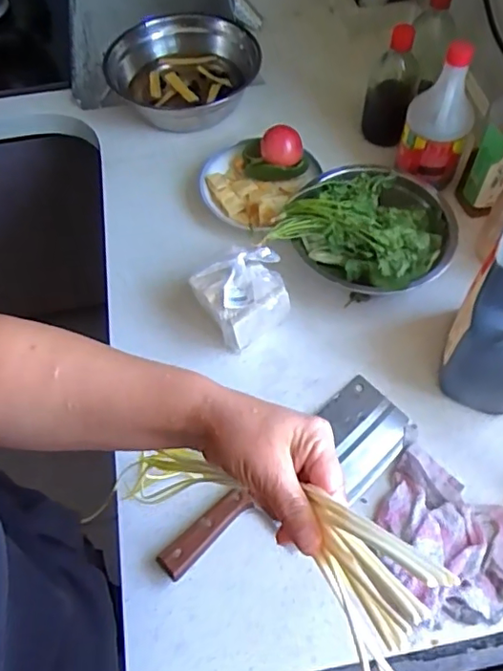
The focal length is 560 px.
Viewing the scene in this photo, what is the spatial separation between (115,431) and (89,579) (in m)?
0.173

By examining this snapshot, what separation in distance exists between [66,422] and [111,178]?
0.547 meters

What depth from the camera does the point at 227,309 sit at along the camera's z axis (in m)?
0.634

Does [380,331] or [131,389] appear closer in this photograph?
[131,389]

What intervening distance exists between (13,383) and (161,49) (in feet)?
2.789

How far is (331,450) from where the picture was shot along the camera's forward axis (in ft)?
1.221

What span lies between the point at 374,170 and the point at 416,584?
0.511m

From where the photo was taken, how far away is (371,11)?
1067 millimetres

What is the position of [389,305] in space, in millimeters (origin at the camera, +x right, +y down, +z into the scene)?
(180, -40, 734)

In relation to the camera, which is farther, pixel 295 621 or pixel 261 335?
pixel 261 335

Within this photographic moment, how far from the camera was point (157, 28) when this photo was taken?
0.991 meters

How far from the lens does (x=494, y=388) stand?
0.603 metres

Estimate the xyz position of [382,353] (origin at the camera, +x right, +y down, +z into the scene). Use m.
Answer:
(0.160, 0.021, 0.695)

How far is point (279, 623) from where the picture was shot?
0.560 metres

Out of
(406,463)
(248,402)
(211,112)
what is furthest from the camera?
(211,112)

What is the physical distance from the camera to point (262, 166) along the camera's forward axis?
807mm

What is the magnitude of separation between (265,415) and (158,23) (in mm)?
892

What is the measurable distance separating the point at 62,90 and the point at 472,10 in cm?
70.7

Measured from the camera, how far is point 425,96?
72.2cm

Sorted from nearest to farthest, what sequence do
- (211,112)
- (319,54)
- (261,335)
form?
(261,335) → (211,112) → (319,54)

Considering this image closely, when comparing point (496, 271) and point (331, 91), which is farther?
point (331, 91)

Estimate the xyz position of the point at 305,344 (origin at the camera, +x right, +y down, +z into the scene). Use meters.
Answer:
(0.068, 0.010, 0.706)

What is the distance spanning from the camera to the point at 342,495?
35.9 cm
